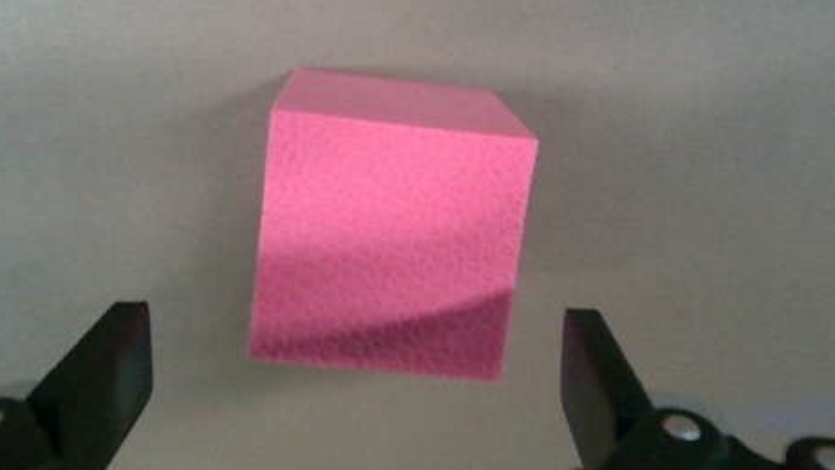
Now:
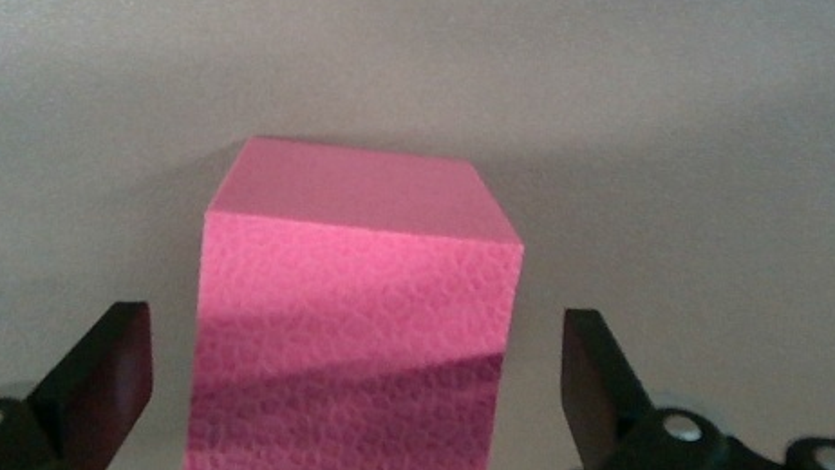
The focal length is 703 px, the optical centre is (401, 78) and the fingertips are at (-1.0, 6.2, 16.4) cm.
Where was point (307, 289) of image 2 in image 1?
[354, 176]
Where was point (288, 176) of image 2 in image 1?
[334, 93]
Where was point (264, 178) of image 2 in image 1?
[314, 93]
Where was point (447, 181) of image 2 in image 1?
[471, 102]
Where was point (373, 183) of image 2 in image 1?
[406, 100]
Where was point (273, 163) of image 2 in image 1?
[320, 85]
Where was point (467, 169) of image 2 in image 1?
[489, 95]
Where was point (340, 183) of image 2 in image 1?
[379, 99]
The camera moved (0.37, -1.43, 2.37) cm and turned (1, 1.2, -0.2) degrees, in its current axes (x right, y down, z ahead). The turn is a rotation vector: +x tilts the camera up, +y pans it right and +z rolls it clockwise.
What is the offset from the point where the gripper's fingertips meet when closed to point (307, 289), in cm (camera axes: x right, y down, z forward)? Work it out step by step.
In image 1: (354, 176)
Lens distortion: small
Without the rotation = (354, 176) rotated by (-1, -1.2, 0.2) degrees = (339, 189)
Disparity in y = 189 - 289 = -100 px
Pixels from centre = 189 - 78 = 111 px
Depth = (focal length * move down - pixels from centre * move ahead) / disparity = (703 * (-1.43) - 111 * 2.37) / (-100) = (-1005.29 - 263.07) / (-100) = -1268.36 / (-100) = 12.7 cm
Right of the camera = (x - centre x) * depth / focal length = (307 - 401) * 12.7 / 703 = -1.7 cm
Down from the camera = (y - centre y) * depth / focal length = (289 - 78) * 12.7 / 703 = 3.8 cm
From the fingertips = (right, down, depth) - fingertips = (-1.7, 3.8, 12.7) - (-1.0, 6.2, 16.4) = (-0.7, -2.4, -3.7) cm
If I closed now, would that point be between the fingertips? no
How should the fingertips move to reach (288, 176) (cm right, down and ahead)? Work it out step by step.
In image 1: (334, 93)
Lens distortion: small
Without the rotation = (334, 93) rotated by (-1, -1.2, 0.2) degrees = (319, 105)
Disparity in y = 105 - 176 = -71 px
Pixels from centre = 105 - 78 = 27 px
Depth = (focal length * move down - pixels from centre * move ahead) / disparity = (703 * (-1.43) - 27 * 2.37) / (-71) = (-1005.29 - 63.99) / (-71) = -1069.28 / (-71) = 15.1 cm
Right of the camera = (x - centre x) * depth / focal length = (288 - 401) * 15.1 / 703 = -2.4 cm
Down from the camera = (y - centre y) * depth / focal length = (176 - 78) * 15.1 / 703 = 2.1 cm
From the fingertips = (right, down, depth) - fingertips = (-2.4, 2.1, 15.1) - (-1.0, 6.2, 16.4) = (-1.4, -4.1, -1.3) cm
If I closed now, would that point be between the fingertips? no
